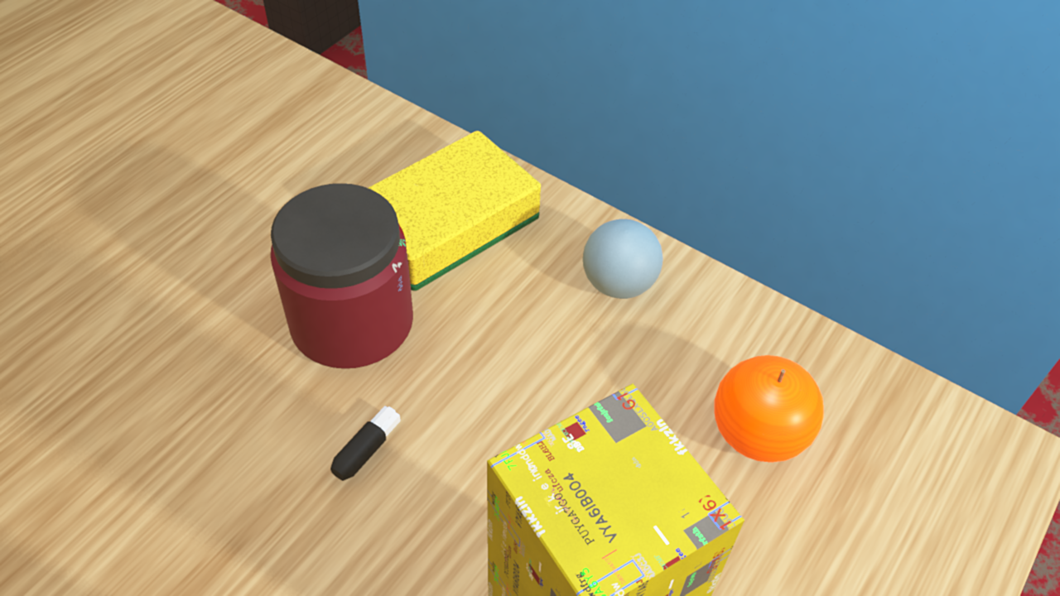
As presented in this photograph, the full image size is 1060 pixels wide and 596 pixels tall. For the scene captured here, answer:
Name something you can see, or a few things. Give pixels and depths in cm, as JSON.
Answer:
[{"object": "plug", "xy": [363, 444], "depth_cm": 58.9}, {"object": "ball", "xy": [622, 258], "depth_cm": 64.2}]

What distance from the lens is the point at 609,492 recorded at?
14.67 inches

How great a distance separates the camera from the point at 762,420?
0.56 metres

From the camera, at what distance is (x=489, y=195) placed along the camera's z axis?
2.267 feet

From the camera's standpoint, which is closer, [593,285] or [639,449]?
[639,449]

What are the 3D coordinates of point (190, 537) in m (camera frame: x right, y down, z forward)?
(-0.193, 0.136, 0.564)

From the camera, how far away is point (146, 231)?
70.8 centimetres

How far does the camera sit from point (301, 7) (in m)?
2.06

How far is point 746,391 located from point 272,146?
41.5 cm

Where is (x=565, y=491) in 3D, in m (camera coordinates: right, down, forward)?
(0.013, 0.073, 0.372)

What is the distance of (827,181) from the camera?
1048mm

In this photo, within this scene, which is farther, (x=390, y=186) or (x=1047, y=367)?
(x=1047, y=367)

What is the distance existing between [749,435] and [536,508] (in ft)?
0.78

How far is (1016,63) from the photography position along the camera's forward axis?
2.771 ft

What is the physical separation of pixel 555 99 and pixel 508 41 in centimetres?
9.0

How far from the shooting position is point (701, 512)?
36.8cm

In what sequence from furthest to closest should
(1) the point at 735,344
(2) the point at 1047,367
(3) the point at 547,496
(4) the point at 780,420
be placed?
(2) the point at 1047,367, (1) the point at 735,344, (4) the point at 780,420, (3) the point at 547,496

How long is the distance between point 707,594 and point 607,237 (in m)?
0.28
